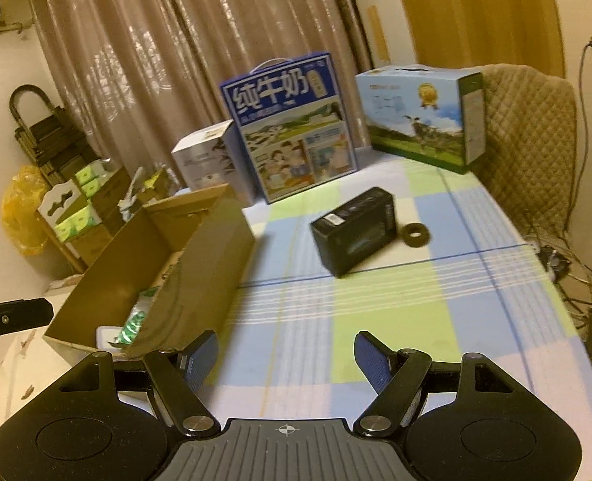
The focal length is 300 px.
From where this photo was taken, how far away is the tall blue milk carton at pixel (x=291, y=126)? 58.1 cm
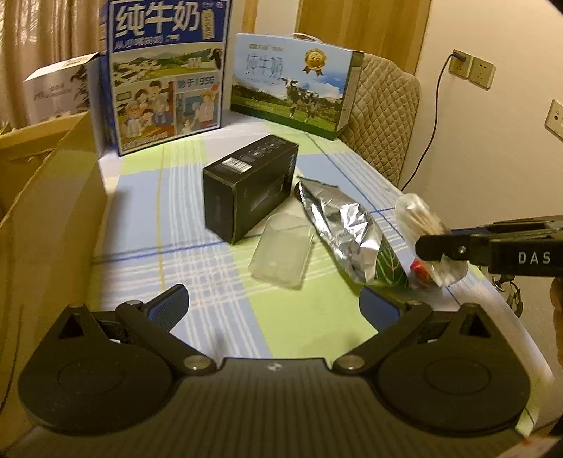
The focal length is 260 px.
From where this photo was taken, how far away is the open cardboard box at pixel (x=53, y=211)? 15.4 cm
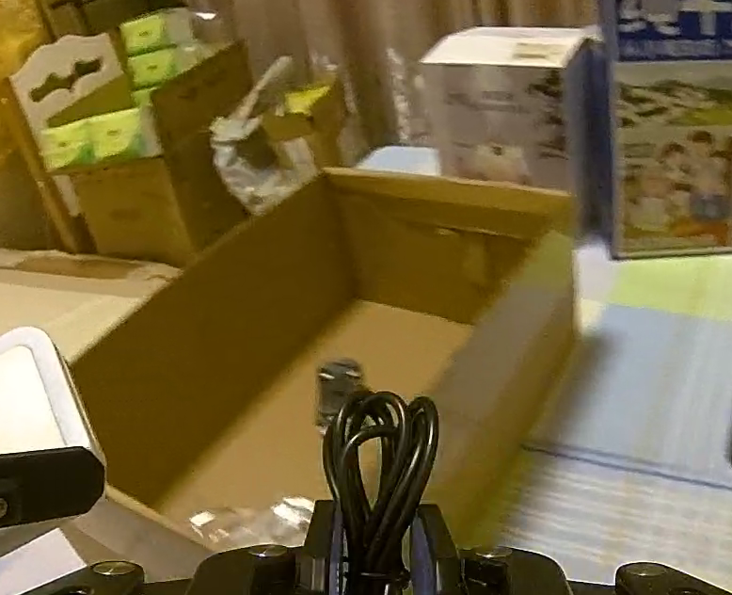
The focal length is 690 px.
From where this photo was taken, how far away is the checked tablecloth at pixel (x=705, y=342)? 50.3 cm
